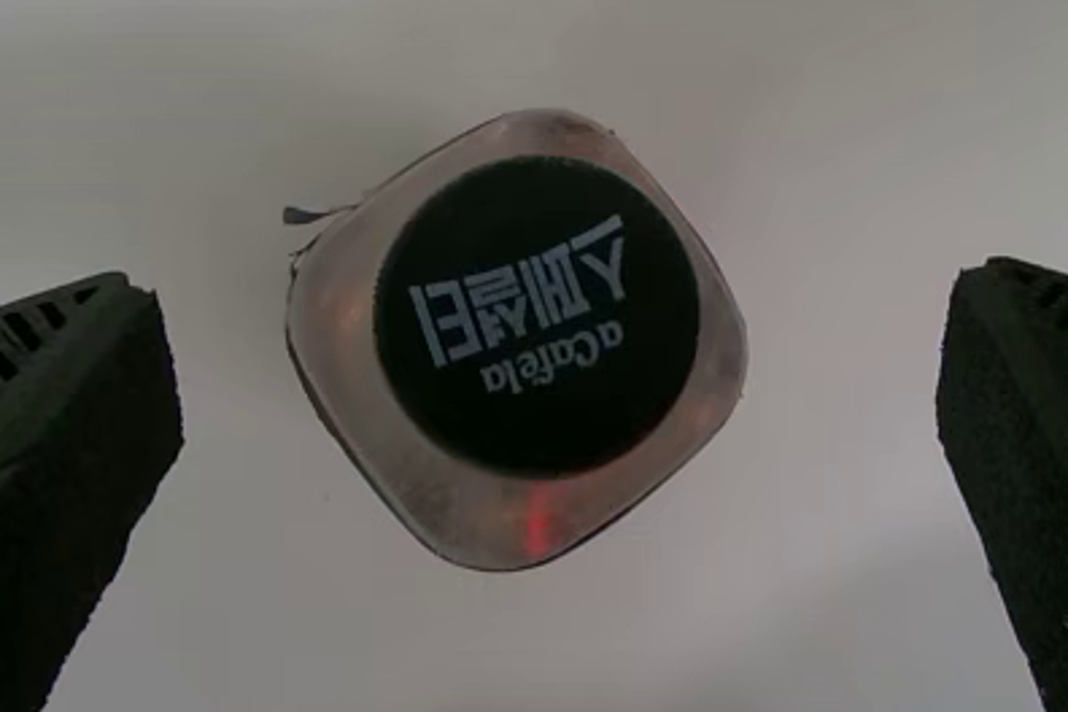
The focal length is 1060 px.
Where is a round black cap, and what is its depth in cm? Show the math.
Position in the image: (538, 287)
Opposite edges: (425, 430), (652, 203)
Size in pixels = sqrt((652 - 425)^2 + (430 - 203)^2) = 321 px
True size ≈ 3.6 cm
Depth = focal length * true size / size in pixels = 1060 * 3.6 / 321 = 11.9 cm
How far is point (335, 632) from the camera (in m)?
0.263
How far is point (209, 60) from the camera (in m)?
0.280
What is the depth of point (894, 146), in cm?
30.2
